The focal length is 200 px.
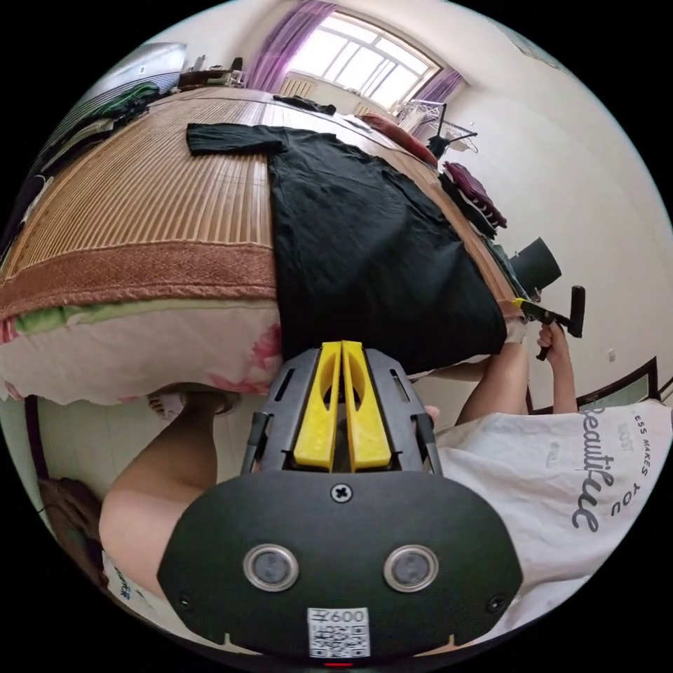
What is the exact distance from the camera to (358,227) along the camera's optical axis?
0.369 metres

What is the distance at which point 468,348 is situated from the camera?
48.1cm

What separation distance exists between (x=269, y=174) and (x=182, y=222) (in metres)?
0.240

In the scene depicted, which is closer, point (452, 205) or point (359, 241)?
point (359, 241)

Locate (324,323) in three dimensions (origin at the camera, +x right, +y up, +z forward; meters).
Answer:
(-0.022, 0.027, 0.257)

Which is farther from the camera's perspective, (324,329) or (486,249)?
(486,249)

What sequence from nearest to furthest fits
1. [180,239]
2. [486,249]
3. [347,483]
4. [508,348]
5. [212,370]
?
[347,483]
[180,239]
[212,370]
[508,348]
[486,249]

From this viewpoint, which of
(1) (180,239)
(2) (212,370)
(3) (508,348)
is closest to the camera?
(1) (180,239)

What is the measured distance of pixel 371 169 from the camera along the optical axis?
0.617 metres

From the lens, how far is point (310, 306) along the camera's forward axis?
247mm

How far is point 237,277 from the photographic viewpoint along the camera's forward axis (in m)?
0.200

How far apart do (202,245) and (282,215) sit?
145 mm

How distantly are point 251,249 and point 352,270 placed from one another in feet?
0.512

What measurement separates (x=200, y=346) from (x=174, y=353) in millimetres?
43

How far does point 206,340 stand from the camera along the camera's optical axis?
20.6 centimetres

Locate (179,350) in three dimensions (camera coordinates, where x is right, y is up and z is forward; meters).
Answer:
(-0.206, -0.008, 0.204)

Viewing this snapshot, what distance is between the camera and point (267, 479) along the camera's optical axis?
49 mm

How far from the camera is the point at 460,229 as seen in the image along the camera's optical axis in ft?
2.611

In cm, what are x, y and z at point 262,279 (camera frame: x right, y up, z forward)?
(-9.2, 7.6, 21.6)

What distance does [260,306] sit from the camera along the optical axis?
0.699 feet

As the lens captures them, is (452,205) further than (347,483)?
Yes

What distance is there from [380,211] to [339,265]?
0.296 metres

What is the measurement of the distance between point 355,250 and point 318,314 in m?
0.160
